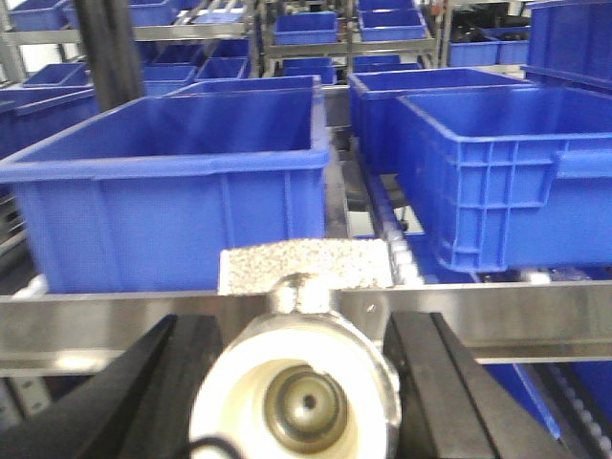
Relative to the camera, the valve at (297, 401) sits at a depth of 0.115 meters.
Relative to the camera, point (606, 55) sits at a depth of 0.857 meters.
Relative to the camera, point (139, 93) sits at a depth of 1.113 meters.
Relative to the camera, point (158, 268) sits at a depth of 0.516 meters.
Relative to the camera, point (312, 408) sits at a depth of 0.115 meters.
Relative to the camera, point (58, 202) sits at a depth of 0.484 meters.
